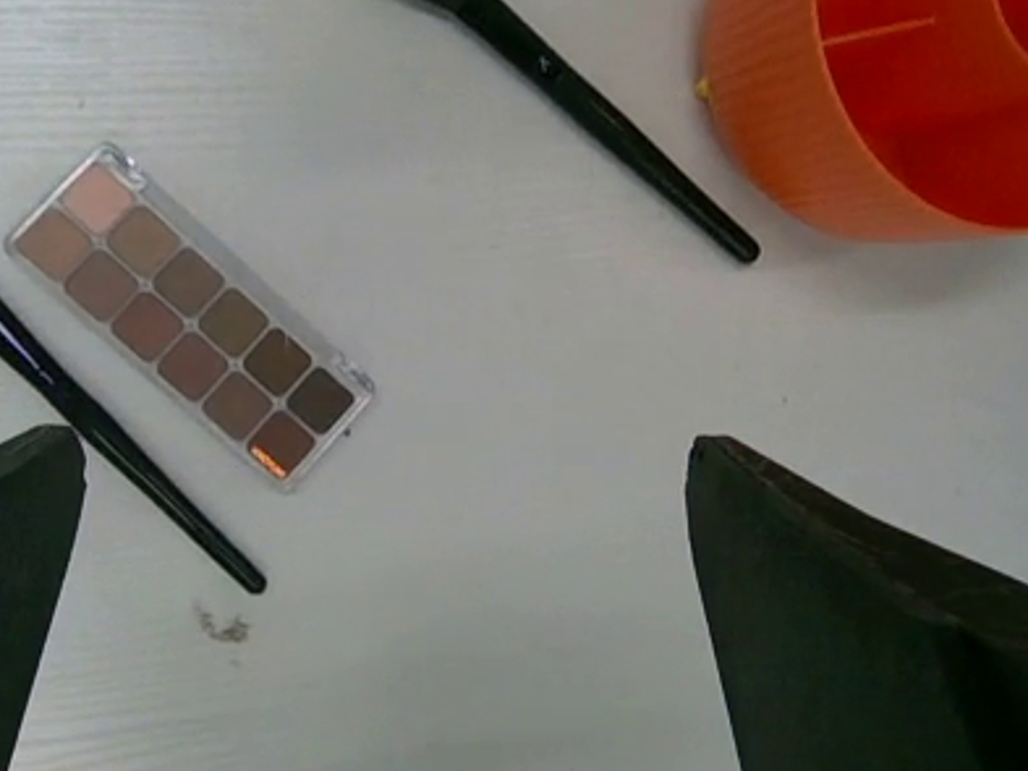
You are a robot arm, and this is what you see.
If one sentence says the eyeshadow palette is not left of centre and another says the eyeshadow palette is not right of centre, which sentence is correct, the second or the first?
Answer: the second
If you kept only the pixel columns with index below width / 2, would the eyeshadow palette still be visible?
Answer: yes
